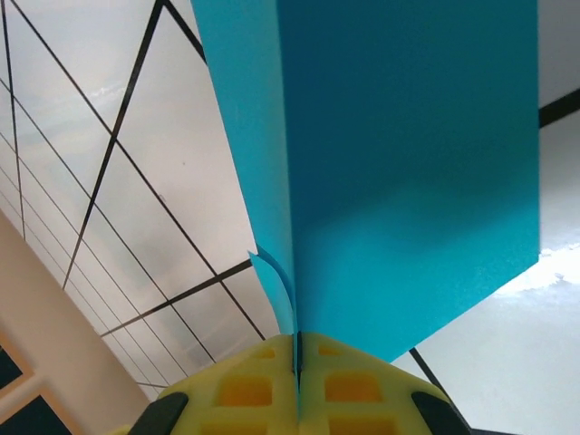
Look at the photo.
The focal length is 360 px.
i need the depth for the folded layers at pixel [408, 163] Close to 9.1cm.
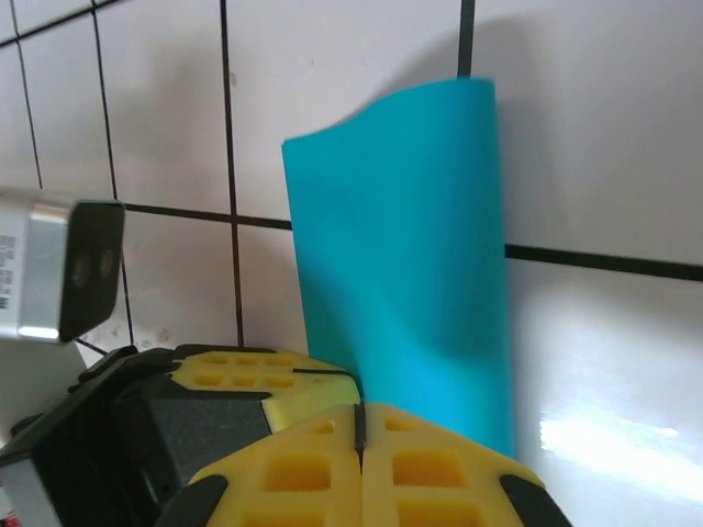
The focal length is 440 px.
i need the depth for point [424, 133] Close to 11.5cm.
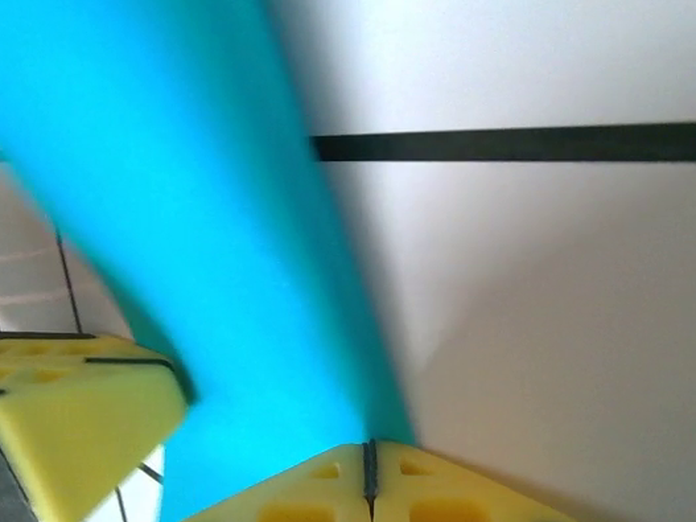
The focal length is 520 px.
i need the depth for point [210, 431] Close to 13.1cm.
